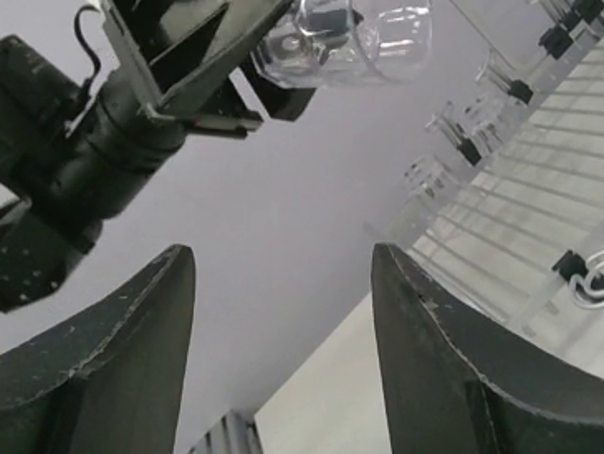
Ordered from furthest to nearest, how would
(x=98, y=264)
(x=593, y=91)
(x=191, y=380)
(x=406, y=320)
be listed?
(x=191, y=380) > (x=98, y=264) > (x=593, y=91) > (x=406, y=320)

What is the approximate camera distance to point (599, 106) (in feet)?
2.28

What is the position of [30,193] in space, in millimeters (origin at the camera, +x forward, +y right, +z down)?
(395, -166, -21)

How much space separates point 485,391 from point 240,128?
0.30 metres

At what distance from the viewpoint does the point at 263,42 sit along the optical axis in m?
0.31

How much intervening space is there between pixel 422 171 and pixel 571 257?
0.765ft

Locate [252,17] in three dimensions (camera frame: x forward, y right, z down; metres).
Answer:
(0.291, -0.023, -0.096)

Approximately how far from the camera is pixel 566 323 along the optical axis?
0.52 m

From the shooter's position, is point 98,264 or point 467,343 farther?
point 98,264

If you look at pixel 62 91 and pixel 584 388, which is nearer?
pixel 584 388

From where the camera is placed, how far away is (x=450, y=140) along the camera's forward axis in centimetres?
74.1

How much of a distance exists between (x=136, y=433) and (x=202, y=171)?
2.419 ft

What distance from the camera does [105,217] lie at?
41.6cm

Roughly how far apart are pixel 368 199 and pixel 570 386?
0.80 m

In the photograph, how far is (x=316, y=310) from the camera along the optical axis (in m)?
0.89

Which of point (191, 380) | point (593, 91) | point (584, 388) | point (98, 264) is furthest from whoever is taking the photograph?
point (191, 380)

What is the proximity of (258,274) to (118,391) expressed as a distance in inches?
30.62

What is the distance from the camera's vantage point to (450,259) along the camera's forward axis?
28.91 inches

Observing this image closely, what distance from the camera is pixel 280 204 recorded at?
0.85m

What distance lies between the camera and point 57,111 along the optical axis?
37.7 cm

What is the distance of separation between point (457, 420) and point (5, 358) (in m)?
0.06

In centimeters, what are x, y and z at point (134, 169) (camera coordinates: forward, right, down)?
(38.7, -10.0, -3.5)

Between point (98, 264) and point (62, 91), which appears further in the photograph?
point (98, 264)
